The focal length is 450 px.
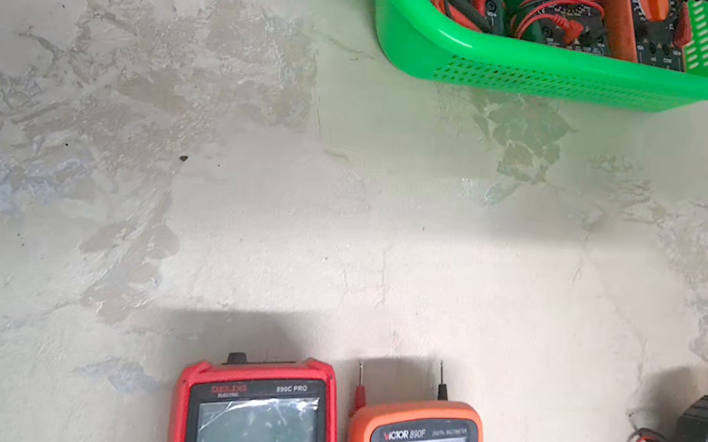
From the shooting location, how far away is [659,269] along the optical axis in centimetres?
37.6

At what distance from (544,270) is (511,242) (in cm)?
3.6

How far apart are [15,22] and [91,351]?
0.588 feet

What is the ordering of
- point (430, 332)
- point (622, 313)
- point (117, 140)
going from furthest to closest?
point (622, 313)
point (430, 332)
point (117, 140)

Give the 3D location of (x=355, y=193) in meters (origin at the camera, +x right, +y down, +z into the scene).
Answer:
(0.002, -0.017, 0.314)

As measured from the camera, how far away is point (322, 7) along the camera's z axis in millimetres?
340

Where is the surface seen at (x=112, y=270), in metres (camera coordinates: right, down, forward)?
(-0.131, 0.026, 0.266)

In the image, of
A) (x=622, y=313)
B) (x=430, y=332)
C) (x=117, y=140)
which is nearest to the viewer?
(x=117, y=140)

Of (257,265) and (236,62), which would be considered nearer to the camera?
(257,265)

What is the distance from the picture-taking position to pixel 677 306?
37.2cm

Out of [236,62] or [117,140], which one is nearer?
[117,140]

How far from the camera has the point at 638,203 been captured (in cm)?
38.5

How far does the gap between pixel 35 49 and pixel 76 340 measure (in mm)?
156

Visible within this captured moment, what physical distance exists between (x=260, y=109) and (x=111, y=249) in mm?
119

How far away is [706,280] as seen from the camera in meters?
0.390

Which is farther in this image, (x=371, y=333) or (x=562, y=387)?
(x=562, y=387)

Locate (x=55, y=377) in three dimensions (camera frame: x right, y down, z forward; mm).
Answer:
(-151, 76, 248)

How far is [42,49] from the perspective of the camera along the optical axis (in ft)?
0.932

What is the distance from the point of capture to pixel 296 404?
23.1cm

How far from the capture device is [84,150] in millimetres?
278

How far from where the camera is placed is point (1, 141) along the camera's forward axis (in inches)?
10.54

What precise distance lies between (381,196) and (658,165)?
0.290m

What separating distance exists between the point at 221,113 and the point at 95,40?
0.078 m
